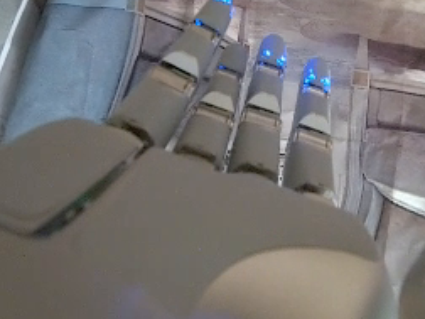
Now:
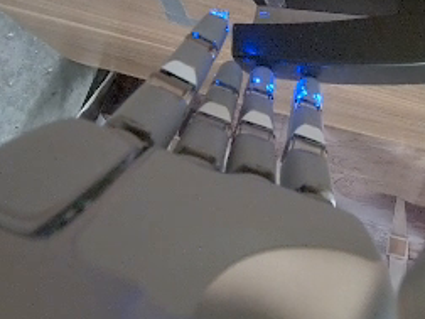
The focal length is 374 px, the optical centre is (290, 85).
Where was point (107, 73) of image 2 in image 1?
out of view
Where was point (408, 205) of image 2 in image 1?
[371, 42]
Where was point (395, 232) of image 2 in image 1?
[358, 66]
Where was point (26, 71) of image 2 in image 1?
out of view
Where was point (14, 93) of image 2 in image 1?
out of view
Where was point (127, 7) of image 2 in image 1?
out of view
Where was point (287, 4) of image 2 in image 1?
out of view
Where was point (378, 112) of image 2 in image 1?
out of view
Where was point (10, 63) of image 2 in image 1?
out of view
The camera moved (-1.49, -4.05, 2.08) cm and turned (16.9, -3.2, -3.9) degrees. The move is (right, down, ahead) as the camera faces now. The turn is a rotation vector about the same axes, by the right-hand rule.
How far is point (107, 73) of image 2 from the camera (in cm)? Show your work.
Match in image 1: out of view, so can't triangulate
Depth ≈ 56.4 cm
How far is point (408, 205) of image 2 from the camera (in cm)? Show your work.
Match in image 1: (371, 42)
Lens distortion: small, but non-square pixels can throw off triangulation
Depth ≈ 51.7 cm
